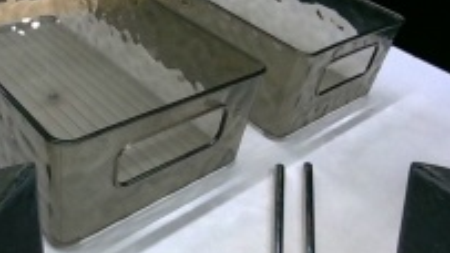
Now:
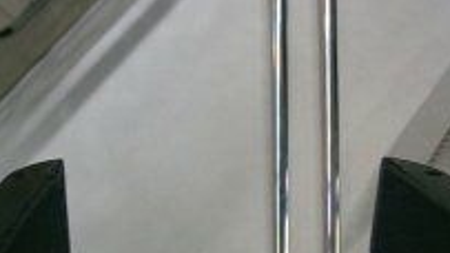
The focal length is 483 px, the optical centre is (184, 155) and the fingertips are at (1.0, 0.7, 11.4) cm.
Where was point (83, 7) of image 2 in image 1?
[157, 196]
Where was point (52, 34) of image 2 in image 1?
[139, 202]
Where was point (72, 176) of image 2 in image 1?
out of view
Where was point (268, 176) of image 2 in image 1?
out of view
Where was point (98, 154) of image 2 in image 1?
out of view
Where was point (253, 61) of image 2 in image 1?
[260, 248]
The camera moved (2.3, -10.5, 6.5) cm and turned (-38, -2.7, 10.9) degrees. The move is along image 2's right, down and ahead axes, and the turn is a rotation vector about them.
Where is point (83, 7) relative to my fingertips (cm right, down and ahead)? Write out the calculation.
In image 1: (157, 196)
Lens distortion: small
Corrected for the turn = (157, 196) rotated by (38, 2.7, -10.9) degrees = (152, -155)
Parallax in y = -155 - 7 = -162 px
Pixels from centre = -155 - 155 = -310 px
Depth = (focal length * move down - pixels from centre * move ahead) / parallax = (483 * (-10.5) - (-310) * 6.5) / (-162) = (-5071.5 - (-2015)) / (-162) = -3056.5 / (-162) = 18.9 cm
Right of the camera = (x - centre x) * depth / focal length = (83 - 184) * 18.9 / 483 = -4.0 cm
Down from the camera = (y - centre y) * depth / focal length = (7 - 155) * 18.9 / 483 = -5.8 cm
Offset = (right, down, depth) - fingertips = (-4.0, -5.8, 18.9) - (1.0, 0.7, 11.4) = (-5.0, -6.5, 7.5) cm
Between the fingers? no
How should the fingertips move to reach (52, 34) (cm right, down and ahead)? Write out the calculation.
In image 1: (139, 202)
Lens distortion: small
Corrected for the turn = (139, 202) rotated by (38, 2.7, -10.9) degrees = (133, -142)
Parallax in y = -142 - 34 = -176 px
Pixels from centre = -142 - 155 = -297 px
Depth = (focal length * move down - pixels from centre * move ahead) / parallax = (483 * (-10.5) - (-297) * 6.5) / (-176) = (-5071.5 - (-1930.5)) / (-176) = -3141 / (-176) = 17.8 cm
Right of the camera = (x - centre x) * depth / focal length = (52 - 184) * 17.8 / 483 = -4.9 cm
Down from the camera = (y - centre y) * depth / focal length = (34 - 155) * 17.8 / 483 = -4.5 cm
Offset = (right, down, depth) - fingertips = (-4.9, -4.5, 17.8) - (1.0, 0.7, 11.4) = (-5.9, -5.2, 6.4) cm
Between the fingers? no
